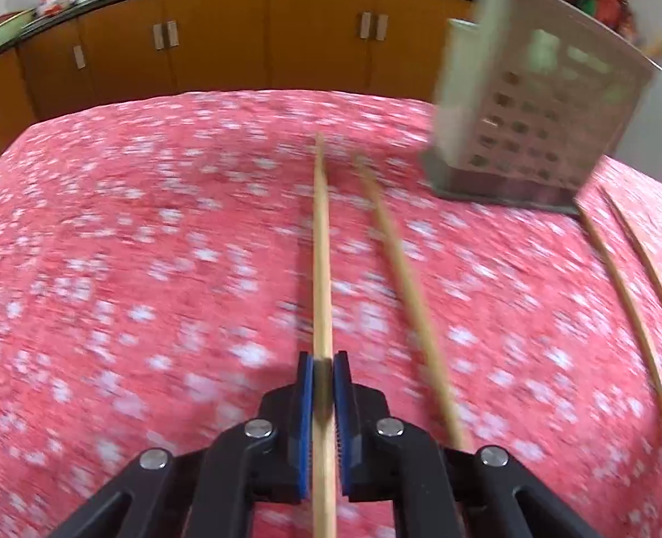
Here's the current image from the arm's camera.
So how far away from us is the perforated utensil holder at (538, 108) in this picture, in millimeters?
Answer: 151 millimeters.
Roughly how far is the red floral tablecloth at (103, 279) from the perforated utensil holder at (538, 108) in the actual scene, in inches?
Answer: 10.1 inches.
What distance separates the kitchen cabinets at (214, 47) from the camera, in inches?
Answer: 40.0 inches.
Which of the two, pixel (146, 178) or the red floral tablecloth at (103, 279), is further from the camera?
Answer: Pixel (146, 178).
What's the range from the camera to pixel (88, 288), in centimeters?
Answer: 14.3 centimeters.
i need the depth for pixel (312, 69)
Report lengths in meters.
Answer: 1.141 meters.
